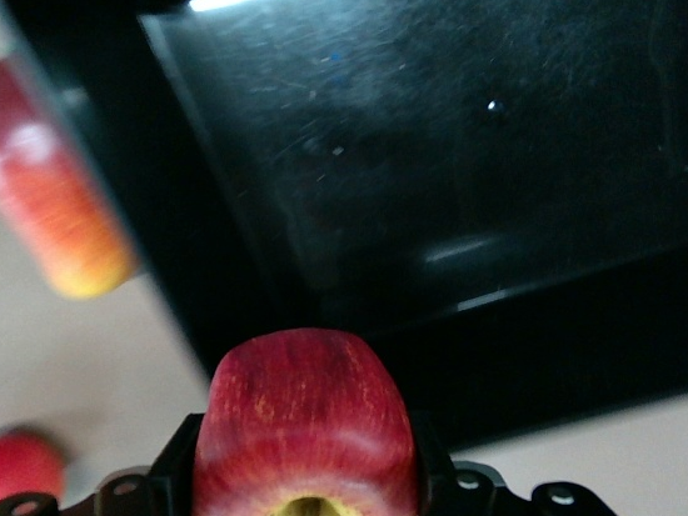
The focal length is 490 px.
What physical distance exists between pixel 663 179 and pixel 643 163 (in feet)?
0.052

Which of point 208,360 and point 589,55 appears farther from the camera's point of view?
point 589,55

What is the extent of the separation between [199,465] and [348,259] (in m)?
0.175

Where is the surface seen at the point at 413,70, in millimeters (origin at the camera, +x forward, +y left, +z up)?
(244, -35, 95)

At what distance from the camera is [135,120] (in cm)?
19.9

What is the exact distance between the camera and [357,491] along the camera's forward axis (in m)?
0.122

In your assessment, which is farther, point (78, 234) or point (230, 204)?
point (230, 204)

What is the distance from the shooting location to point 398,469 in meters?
0.126

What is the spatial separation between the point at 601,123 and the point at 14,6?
26.1 centimetres

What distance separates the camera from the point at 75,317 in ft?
1.008

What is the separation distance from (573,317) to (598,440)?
146mm

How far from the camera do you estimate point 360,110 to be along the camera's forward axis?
0.829 feet

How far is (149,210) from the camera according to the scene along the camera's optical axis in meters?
0.190

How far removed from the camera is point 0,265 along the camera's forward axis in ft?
0.960

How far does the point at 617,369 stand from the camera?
218mm

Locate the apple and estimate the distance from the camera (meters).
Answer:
(305, 440), 0.119 meters

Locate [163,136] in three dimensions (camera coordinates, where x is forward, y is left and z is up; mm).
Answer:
(218, 82, 55)

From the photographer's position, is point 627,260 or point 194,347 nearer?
point 194,347
